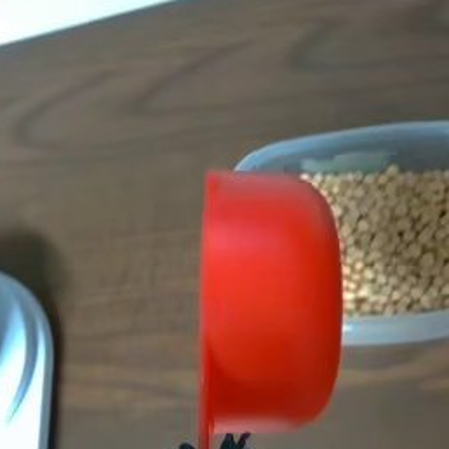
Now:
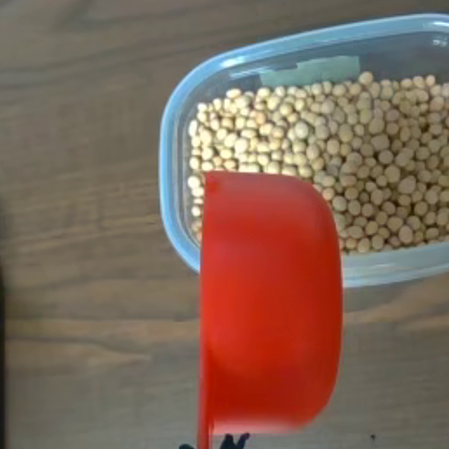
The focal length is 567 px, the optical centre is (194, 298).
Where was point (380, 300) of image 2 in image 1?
[401, 359]
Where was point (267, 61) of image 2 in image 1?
[309, 153]
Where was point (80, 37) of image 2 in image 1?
[142, 122]
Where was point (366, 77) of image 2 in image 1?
[392, 169]
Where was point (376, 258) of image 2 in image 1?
[399, 320]
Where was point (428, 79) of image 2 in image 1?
[446, 172]
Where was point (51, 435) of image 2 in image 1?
out of view
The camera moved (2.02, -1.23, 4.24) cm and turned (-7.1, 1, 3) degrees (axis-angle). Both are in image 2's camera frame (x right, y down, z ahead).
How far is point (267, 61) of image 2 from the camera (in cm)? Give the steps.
In image 1: (309, 153)
Lens distortion: small
Without the rotation = (309, 153) rotated by (7.1, -1, -3) degrees = (293, 70)
Parallax in x = 293 − 267 = 26 px
Pixels from centre = 293 − 194 = 99 px
Depth = (focal length × move right − pixels from centre × move ahead) ÷ parallax = (567 × 2.02 − 99 × 4.24) ÷ 26 = (1145.34 − 419.76) ÷ 26 = 725.58 ÷ 26 = 27.9 cm
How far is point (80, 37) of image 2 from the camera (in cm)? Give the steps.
In image 1: (142, 122)
Lens distortion: small
Without the rotation = (142, 122) rotated by (7.1, -1, -3) degrees = (118, 45)
Parallax in x = 118 − 80 = 38 px
Pixels from centre = 118 − 194 = -76 px
Depth = (focal length × move right − pixels from centre × move ahead) ÷ parallax = (567 × 2.02 − (-76) × 4.24) ÷ 38 = (1145.34 − (-322.24)) ÷ 38 = 1467.58 ÷ 38 = 38.6 cm
